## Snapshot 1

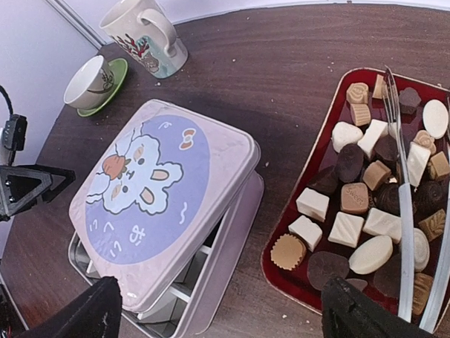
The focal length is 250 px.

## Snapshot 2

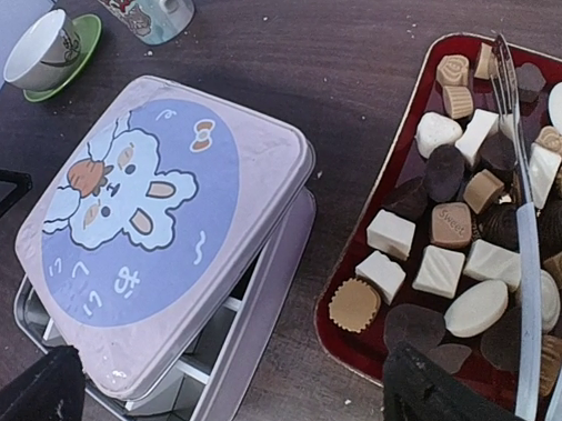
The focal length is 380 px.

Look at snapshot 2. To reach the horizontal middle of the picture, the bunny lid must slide right.
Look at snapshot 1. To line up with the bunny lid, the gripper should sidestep left.
